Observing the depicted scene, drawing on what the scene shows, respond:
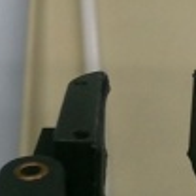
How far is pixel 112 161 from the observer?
0.492 ft

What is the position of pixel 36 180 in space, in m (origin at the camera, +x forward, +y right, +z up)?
(0.068, -0.010, -0.013)

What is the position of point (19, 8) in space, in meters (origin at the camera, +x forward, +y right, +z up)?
(0.196, -0.037, 0.043)

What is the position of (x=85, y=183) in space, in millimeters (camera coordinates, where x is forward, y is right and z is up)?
(76, -2, -16)

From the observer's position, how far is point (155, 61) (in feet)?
0.602

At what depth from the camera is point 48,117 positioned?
0.158 m

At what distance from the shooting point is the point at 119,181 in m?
0.146

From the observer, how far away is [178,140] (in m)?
0.159

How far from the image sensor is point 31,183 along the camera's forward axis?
6.6 cm

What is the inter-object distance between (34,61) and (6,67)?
1.3 cm

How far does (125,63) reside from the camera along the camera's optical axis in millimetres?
180

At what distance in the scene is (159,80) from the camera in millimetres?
177

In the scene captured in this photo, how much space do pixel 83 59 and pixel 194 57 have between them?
2.05 inches

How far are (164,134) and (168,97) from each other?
0.019m

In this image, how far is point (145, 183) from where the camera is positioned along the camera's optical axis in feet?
0.480
